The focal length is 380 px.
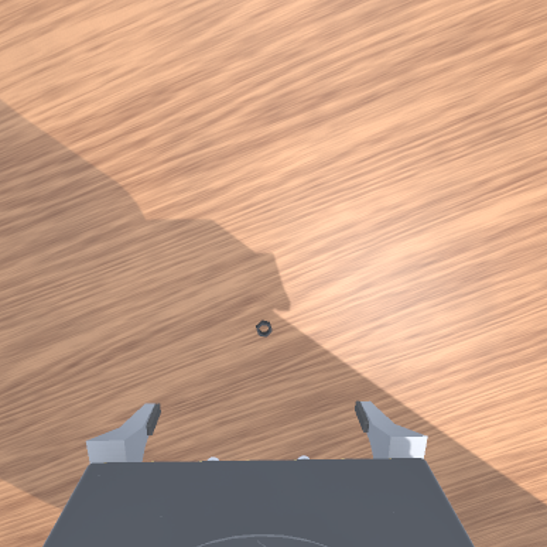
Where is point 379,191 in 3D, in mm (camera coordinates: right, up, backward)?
(64, 49, -235)

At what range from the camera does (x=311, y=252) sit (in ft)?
0.798

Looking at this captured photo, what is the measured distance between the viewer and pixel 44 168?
22.0 centimetres

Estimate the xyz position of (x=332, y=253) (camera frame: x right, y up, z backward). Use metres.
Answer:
(0.038, 0.011, -0.244)

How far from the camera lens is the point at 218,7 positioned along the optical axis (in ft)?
0.670

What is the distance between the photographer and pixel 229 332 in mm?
255

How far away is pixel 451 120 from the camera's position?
0.744 feet

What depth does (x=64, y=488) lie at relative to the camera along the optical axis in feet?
0.929

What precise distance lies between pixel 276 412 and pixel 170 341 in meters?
0.094

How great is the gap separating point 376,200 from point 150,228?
0.140 m

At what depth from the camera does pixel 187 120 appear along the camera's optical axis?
0.218 meters

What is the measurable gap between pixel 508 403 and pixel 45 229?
34.5cm

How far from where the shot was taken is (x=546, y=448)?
0.985 ft

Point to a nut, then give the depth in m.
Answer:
(260,332), 0.252 m
